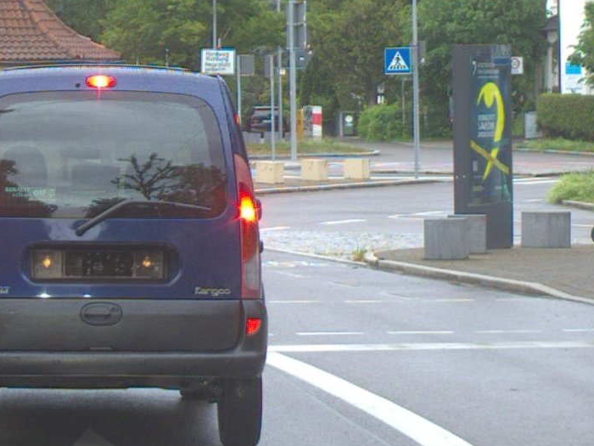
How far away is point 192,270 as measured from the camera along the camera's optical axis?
13366 millimetres

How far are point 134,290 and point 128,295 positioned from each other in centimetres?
4

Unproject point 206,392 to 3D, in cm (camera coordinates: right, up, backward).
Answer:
(-43, -80, -1371)

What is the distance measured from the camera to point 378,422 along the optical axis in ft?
50.7

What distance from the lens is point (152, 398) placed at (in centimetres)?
1343

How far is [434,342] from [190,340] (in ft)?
27.1

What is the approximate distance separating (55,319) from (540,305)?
41.8 ft

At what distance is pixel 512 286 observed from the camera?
28.6 metres

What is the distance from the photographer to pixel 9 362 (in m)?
13.3

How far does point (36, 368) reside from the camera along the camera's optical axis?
1330cm

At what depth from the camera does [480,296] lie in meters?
27.1

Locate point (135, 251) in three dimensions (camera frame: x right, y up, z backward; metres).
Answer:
(-0.74, -0.13, -13.36)

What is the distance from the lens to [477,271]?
98.7 feet

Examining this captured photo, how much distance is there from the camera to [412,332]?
873 inches

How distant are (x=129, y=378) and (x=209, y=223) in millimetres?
797

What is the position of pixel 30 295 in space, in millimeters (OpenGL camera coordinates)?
(-1221, -329, -13300)
